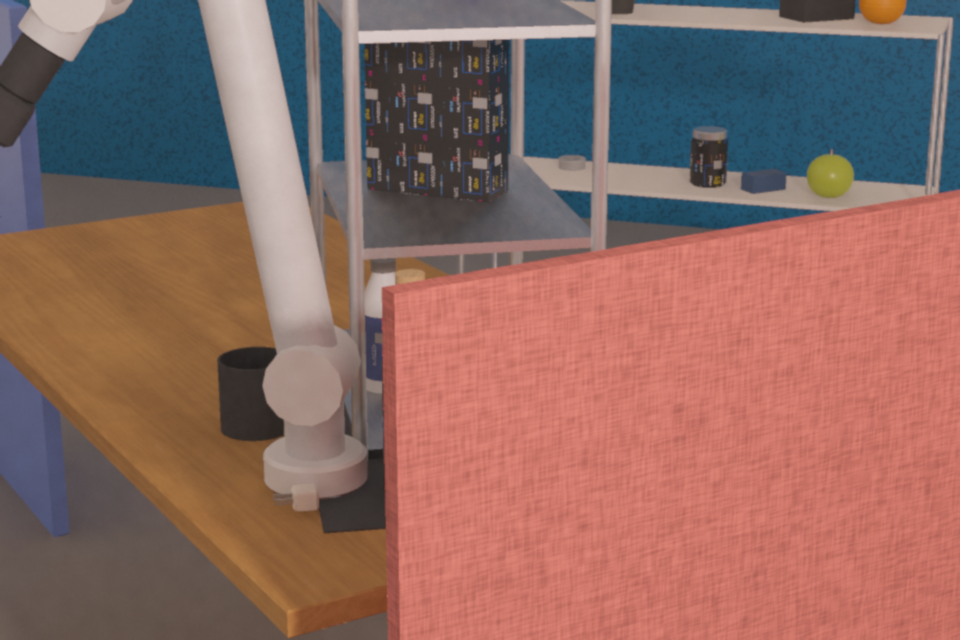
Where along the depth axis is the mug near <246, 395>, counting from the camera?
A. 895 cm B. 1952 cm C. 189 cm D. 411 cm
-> C. 189 cm
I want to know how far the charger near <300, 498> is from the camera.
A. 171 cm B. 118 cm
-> A. 171 cm
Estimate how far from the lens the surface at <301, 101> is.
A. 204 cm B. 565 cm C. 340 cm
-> B. 565 cm
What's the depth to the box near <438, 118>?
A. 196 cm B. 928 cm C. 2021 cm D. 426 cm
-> A. 196 cm
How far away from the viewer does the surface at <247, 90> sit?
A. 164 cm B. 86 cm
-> A. 164 cm
